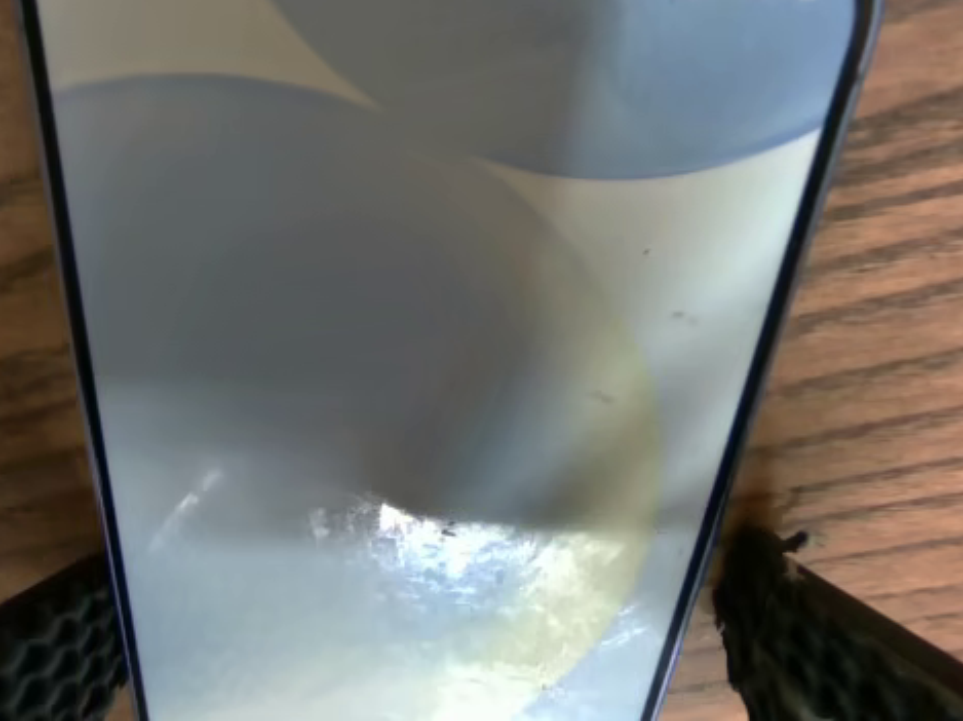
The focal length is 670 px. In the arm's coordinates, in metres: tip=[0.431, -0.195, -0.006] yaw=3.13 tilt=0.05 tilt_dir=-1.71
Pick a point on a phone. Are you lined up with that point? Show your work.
Phone: at (434, 198)
Where the gripper would land: (399, 588)
Offset right in the picture ≈ 0.002 m
Offset up in the picture ≈ 0.056 m
Picture right, in the arm's axes = (cos(yaw), sin(yaw)) = (cos(3.13), sin(3.13)) = (-1.000, 0.012)
Picture up, in the arm's axes = (-sin(yaw), cos(yaw)) = (-0.012, -1.000)
Move = offset right × picture right + offset up × picture up = 0.002 × (-1.000, 0.012) + 0.056 × (-0.012, -1.000) = (-0.003, -0.056) m
Goal = tip + move = (0.431, -0.195) + (-0.003, -0.056) = (0.428, -0.251) m
Distance to move = √((-0.003)² + (-0.056)²) = 0.056 m
Lined up (within 0.02 m)? 0.056 ≥ 0.02, so no
